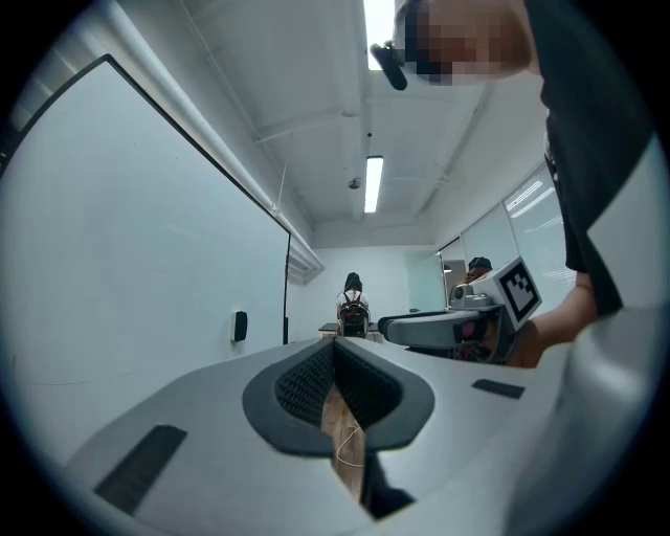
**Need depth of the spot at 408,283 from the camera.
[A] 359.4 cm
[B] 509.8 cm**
A

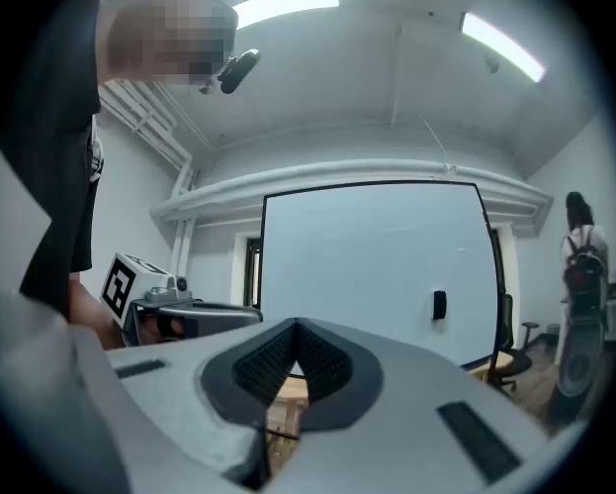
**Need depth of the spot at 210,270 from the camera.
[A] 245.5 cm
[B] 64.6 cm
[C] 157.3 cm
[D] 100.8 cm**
C

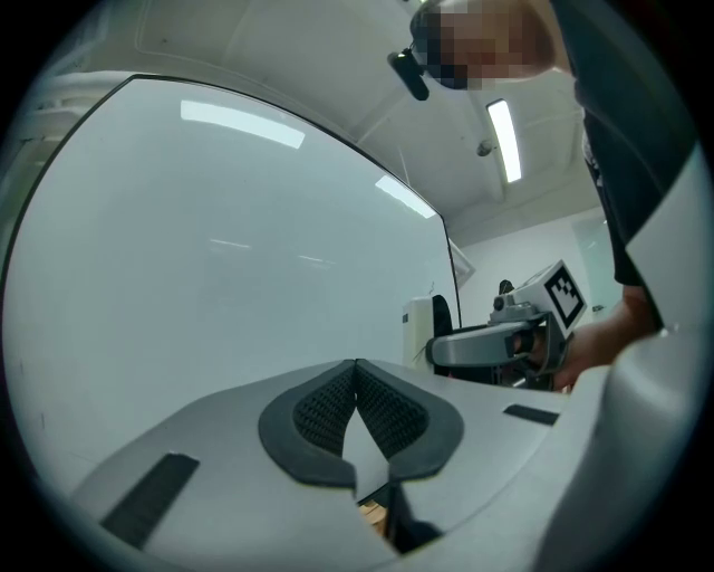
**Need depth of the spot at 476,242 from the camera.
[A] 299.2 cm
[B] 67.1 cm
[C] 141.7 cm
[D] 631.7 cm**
A

